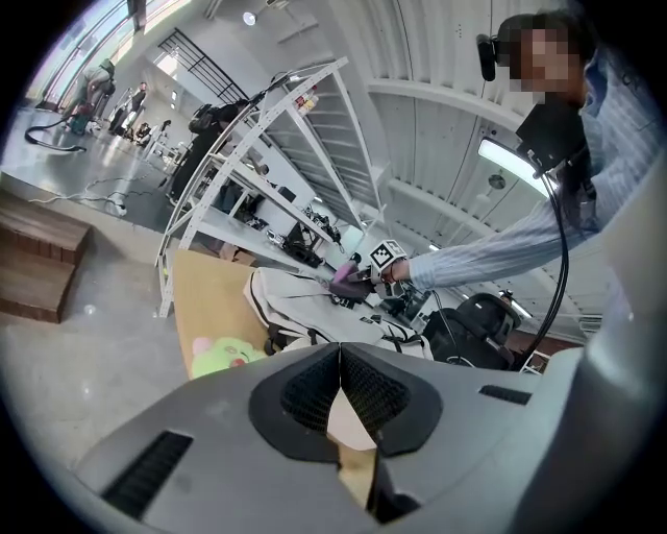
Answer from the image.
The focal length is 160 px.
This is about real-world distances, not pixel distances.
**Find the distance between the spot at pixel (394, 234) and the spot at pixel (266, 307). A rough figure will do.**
~4.9 meters

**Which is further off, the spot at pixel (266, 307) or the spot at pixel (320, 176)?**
the spot at pixel (320, 176)

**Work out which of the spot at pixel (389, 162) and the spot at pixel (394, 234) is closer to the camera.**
the spot at pixel (389, 162)

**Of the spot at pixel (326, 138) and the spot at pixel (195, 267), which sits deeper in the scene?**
the spot at pixel (326, 138)

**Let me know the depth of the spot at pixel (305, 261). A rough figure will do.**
~1.8 meters

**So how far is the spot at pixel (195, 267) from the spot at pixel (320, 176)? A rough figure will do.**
~1.4 meters

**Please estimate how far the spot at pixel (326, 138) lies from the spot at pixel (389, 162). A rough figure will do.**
~1.6 meters

